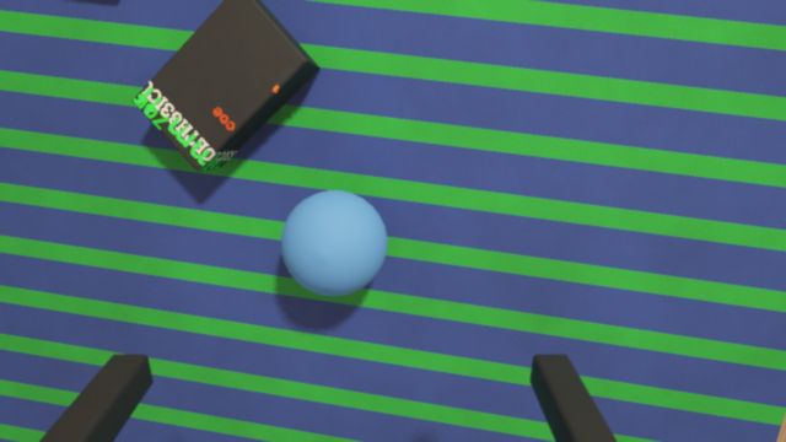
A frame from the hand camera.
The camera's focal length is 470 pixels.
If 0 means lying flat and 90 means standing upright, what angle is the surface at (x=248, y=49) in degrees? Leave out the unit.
0
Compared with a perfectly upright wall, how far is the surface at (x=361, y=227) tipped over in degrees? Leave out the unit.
39
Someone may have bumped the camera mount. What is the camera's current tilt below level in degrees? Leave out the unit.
78
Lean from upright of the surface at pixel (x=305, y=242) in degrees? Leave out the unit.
67
